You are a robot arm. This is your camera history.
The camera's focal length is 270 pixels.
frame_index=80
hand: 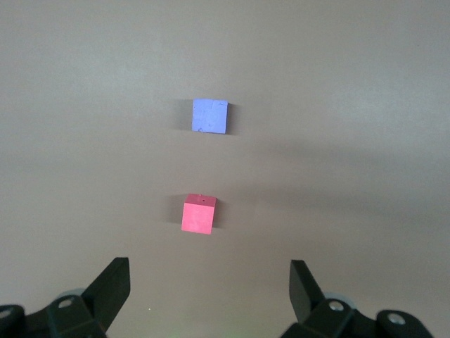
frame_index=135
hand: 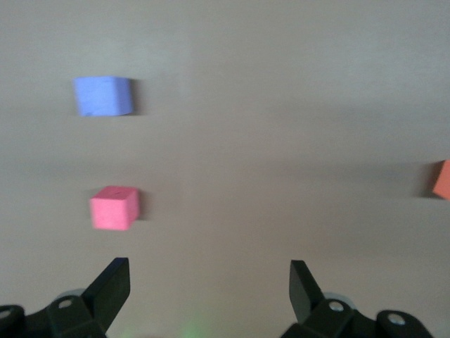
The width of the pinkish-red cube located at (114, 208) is 9.2 cm.
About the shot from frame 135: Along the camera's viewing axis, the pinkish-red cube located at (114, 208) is 47.7 cm out.
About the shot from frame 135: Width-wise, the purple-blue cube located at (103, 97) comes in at 6.0 cm.
